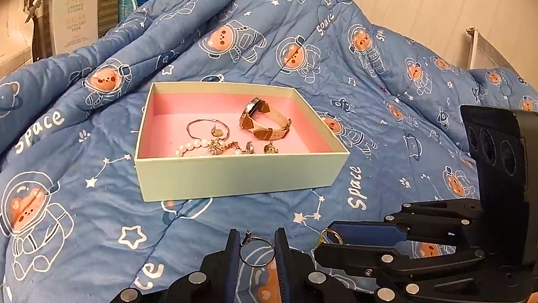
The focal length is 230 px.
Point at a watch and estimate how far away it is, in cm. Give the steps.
Position in the image: (266, 133)
Endpoints: (245, 108), (285, 136)
Size in the image = √((285 - 245)² + (136 - 108)²) = 49 px
True size ≈ 6.1 cm
Depth = focal length × true size / size in the image = 230 × 6.1 / 49 = 28.6 cm
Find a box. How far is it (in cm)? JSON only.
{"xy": [311, 156], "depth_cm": 20.1}
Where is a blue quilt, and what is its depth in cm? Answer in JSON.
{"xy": [74, 195], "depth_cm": 15.4}
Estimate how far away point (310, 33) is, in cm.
37.6
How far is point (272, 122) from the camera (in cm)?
31.7
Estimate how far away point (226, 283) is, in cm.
8.0
